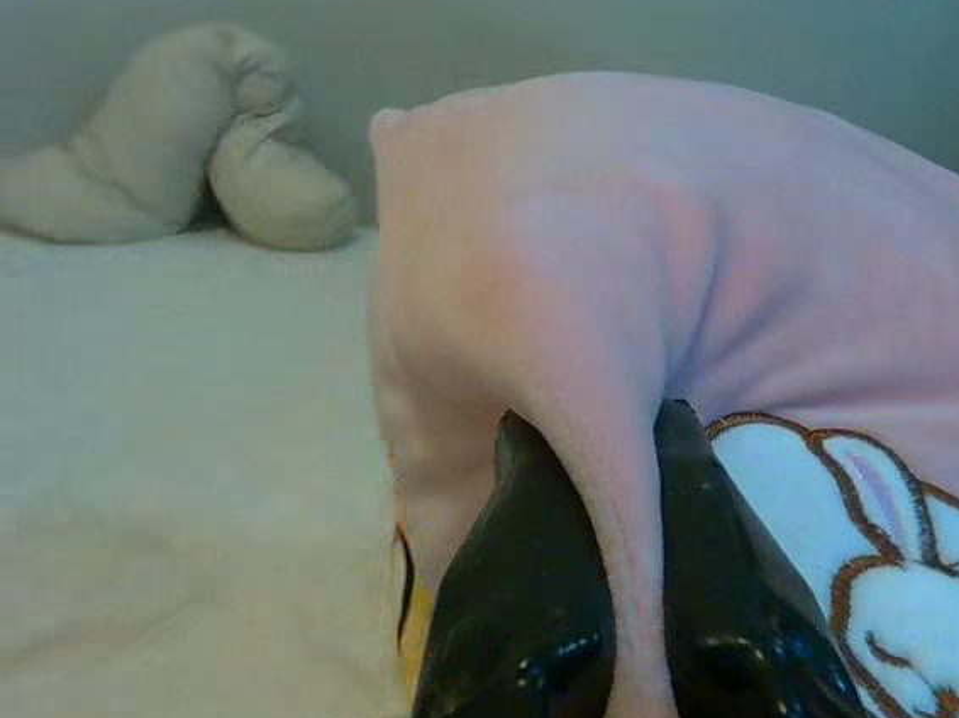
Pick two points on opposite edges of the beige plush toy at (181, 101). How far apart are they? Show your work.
Physical size ≈ 26.4 cm
Endpoints: (178, 231), (183, 30)
Apparent size = √((183 - 178)² + (231 - 30)²) = 201 px
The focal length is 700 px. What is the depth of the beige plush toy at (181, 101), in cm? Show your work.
Distance from the camera = focal length · physical size / apparent size = 700 · 26.4 / 201 = 91.9 cm
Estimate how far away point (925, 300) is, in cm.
13.6
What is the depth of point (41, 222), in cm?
86.2
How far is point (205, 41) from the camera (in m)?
0.909
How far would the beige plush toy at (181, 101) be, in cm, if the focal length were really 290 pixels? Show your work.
Distance from the camera = focal length · physical size / apparent size = 290 · 26.4 / 201 = 38.1 cm
